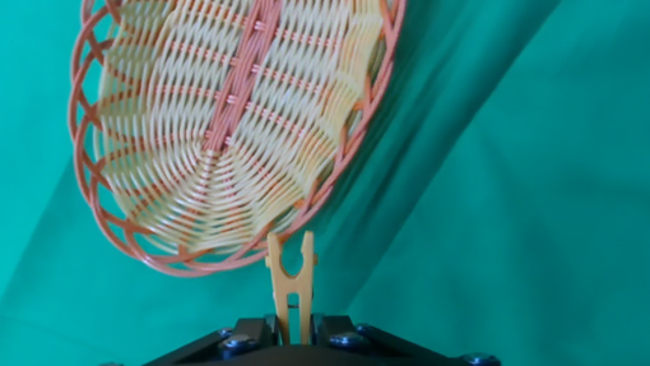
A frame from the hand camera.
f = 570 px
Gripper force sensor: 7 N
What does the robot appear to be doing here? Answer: It seems to be holding a clothespin-like piece near the basket, perhaps to place it inside.
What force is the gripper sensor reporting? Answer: The gripper force sensor reports 7 N.
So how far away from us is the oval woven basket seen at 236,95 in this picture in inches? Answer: approx. 11.7 in
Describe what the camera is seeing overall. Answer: An oval woven basket with cream and pinkish-brown strands lies on a green cloth, partly cut off by the top of the picture. A black gripper at the bottom edge points toward it, with a pale tan, clothespin-like piece between its jaws. The cloth has some folds and darker, shadowed areas.
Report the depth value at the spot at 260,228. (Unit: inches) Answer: approx. 11.2 in
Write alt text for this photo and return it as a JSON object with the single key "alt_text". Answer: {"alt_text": "A woven basket on a green cloth, with a black gripper and a tan clothespin-like piece at the bottom edge."}
